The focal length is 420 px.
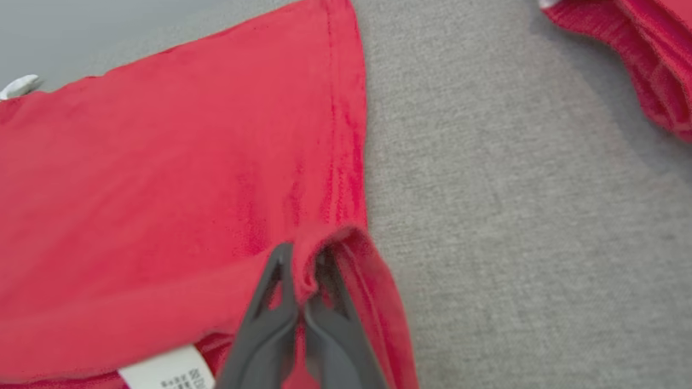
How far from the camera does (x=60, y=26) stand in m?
0.597

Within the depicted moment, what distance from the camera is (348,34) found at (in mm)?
222

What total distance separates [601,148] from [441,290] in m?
0.076

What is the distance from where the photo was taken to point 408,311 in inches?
5.41

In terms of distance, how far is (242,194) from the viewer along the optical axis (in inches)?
7.11

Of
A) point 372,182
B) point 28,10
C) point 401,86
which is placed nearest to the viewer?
point 372,182

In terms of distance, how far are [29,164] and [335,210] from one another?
20.8 centimetres

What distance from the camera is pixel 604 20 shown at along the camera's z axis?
6.45 inches

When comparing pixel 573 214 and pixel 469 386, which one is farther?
pixel 573 214

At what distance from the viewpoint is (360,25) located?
0.772 ft

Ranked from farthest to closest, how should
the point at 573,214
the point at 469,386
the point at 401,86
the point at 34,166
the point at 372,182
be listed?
the point at 34,166
the point at 401,86
the point at 372,182
the point at 573,214
the point at 469,386

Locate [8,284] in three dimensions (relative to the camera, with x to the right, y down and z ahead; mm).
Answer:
(-166, 44, 185)

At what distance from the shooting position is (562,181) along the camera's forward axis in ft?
0.496

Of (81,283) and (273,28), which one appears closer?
(81,283)

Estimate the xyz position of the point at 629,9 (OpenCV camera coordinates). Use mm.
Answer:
(87, -57, 141)

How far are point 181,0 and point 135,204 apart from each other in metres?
0.503

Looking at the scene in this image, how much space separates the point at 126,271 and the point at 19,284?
6.4cm

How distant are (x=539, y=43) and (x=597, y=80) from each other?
0.031 meters

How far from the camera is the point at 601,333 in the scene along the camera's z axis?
123 mm

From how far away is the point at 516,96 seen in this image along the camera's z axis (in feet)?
0.581

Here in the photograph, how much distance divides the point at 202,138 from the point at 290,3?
11.2cm

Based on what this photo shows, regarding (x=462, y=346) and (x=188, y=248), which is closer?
(x=462, y=346)

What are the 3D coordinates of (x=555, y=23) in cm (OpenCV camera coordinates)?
(8.3, -6.9, 18.2)
